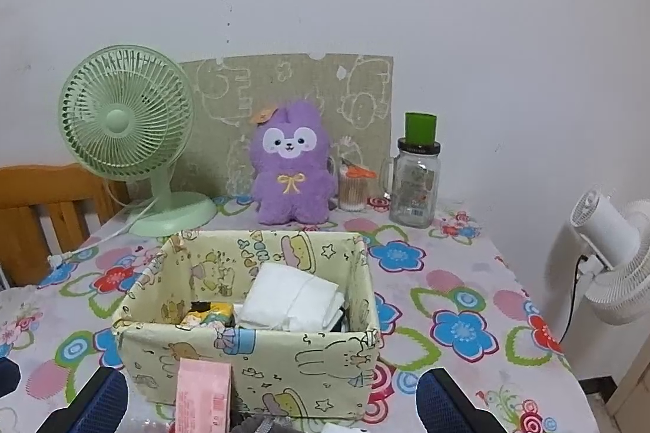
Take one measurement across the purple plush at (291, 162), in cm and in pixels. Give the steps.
Actual size: about 12.9 cm
Endpoints: (252, 164), (328, 161)
Size in pixels = sqrt((328 - 252)^2 + (164 - 161)^2) = 76 px
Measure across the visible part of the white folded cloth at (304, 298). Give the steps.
Actual size: about 9.1 cm
Endpoints: (246, 294), (344, 302)
Size in pixels = sqrt((344 - 246)^2 + (302 - 294)^2) = 98 px
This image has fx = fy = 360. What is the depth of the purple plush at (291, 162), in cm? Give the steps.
Distance from the camera = focal length * actual size / size in pixels = 360 * 12.9 / 76 = 61.1 cm
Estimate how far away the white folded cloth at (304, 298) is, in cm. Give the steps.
Distance from the camera = focal length * actual size / size in pixels = 360 * 9.1 / 98 = 33.4 cm
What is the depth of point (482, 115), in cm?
56.8
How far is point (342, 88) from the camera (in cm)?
59.3
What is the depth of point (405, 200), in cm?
54.7
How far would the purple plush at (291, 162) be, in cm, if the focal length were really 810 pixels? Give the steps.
Distance from the camera = focal length * actual size / size in pixels = 810 * 12.9 / 76 = 137.5 cm
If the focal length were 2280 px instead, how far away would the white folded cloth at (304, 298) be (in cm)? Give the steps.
Distance from the camera = focal length * actual size / size in pixels = 2280 * 9.1 / 98 = 211.7 cm
